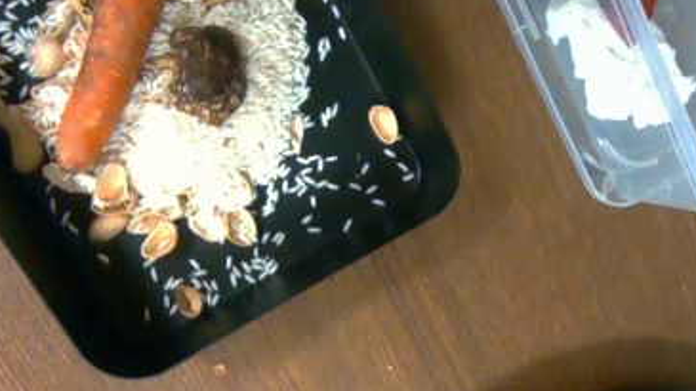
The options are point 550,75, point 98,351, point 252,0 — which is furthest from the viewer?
point 550,75

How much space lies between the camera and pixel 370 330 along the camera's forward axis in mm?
330

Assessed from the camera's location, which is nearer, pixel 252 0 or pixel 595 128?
pixel 252 0

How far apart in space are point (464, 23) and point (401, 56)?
58mm

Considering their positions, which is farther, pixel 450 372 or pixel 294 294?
pixel 450 372

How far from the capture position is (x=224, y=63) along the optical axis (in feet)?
0.944

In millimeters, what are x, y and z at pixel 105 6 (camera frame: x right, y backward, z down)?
(-100, -285, -79)

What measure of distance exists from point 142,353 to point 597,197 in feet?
0.833

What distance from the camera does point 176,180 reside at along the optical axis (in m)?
0.305

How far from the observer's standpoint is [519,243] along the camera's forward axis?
34.0 centimetres

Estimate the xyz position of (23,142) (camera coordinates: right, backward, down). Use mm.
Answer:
(-143, -303, -23)

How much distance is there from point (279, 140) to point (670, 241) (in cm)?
23.8

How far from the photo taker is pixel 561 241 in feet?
1.126

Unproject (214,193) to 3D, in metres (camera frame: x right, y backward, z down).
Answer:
(-0.062, -0.309, 0.000)

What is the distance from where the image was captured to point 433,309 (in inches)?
13.17

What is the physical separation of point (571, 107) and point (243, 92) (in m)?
0.175

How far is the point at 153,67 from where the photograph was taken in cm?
29.8

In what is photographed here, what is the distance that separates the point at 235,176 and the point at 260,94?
0.041 metres

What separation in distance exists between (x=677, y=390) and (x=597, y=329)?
0.227 feet

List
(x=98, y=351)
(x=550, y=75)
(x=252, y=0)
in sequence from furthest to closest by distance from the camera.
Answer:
1. (x=550, y=75)
2. (x=252, y=0)
3. (x=98, y=351)

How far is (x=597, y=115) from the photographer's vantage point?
1.091ft

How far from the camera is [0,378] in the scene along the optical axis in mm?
309
